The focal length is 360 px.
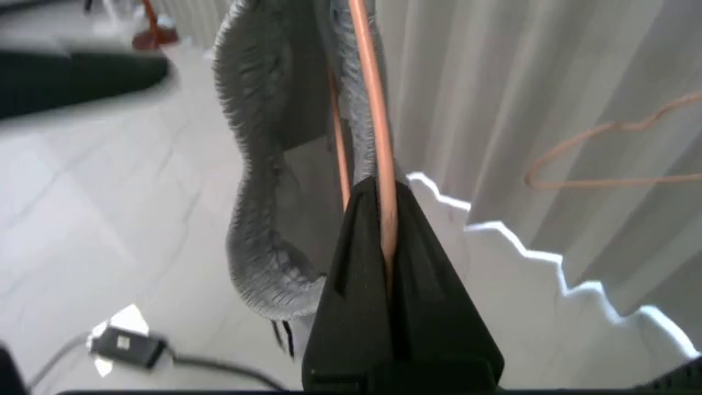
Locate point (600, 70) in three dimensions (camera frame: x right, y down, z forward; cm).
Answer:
(65.9, -33.4, 91.8)

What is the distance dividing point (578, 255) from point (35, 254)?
6.872 feet

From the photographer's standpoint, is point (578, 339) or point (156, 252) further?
point (156, 252)

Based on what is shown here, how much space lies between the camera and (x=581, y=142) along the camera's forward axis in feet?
3.387

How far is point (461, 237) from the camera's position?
4.754ft

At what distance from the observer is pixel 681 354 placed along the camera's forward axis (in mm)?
1114

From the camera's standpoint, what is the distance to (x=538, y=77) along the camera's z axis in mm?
1039

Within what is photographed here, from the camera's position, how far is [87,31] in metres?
2.675

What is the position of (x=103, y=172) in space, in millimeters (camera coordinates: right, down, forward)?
(-1244, -127, 1769)

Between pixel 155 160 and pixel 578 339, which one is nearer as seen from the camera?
pixel 578 339

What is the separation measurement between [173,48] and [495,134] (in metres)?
2.555

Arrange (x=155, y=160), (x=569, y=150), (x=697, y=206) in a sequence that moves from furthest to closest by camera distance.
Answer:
1. (x=155, y=160)
2. (x=569, y=150)
3. (x=697, y=206)

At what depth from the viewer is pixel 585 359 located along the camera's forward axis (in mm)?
1116

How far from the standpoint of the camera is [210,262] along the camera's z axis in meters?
1.400

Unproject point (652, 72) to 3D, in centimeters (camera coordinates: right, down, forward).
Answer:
(73.1, -30.2, 84.4)

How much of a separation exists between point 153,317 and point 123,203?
2.166ft

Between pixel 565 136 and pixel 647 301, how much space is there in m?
0.596

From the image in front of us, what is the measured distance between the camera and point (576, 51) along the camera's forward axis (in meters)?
0.941

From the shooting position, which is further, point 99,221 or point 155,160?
point 155,160

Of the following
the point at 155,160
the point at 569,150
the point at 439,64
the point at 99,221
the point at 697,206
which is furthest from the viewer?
the point at 155,160

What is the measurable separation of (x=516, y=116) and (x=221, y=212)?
4.085 ft

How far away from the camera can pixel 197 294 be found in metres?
1.301

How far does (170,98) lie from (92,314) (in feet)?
4.778
